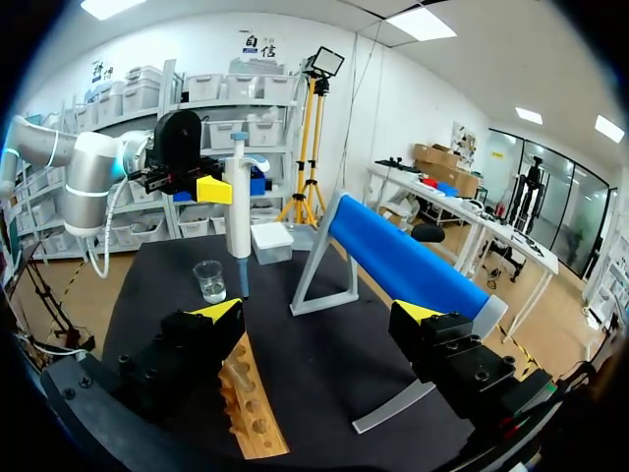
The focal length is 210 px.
**Question:** How much farther into the scene does the surface at x=485, y=147 lie than the surface at x=276, y=154 (m)? Reply in plain English.
**Answer:** Roughly 1.60 m.

**Question:** How much farther into the scene does the surface at x=439, y=252 lie than the surface at x=261, y=58 (m)? Reply in plain English.
**Answer:** Roughly 0.60 m.

**Question:** How much farther into the scene does the surface at x=276, y=209 lie than the surface at x=394, y=238 (m)? Reply in plain English.
**Answer:** Roughly 1.90 m.

**Question:** In this picture, how far from the camera is the surface at x=248, y=129 (m)? Reply in plain English.
**Answer:** The camera is 1.50 m from the surface at x=248, y=129.

**Question:** Let me check the distance from the surface at x=276, y=154 to the surface at x=485, y=147. Measure in m. Reply in plain English.
**Answer:** Roughly 5.24 m.

**Question:** Based on this photo, what's the distance between the surface at x=394, y=238 and the surface at x=261, y=58 (m)? Reply in plain English.
**Answer:** Roughly 2.40 m.

**Question:** Quick check: how far is the surface at x=439, y=252 from the surface at x=248, y=129 (m)? Reply in plain English.
**Answer:** Roughly 2.42 m in a straight line.

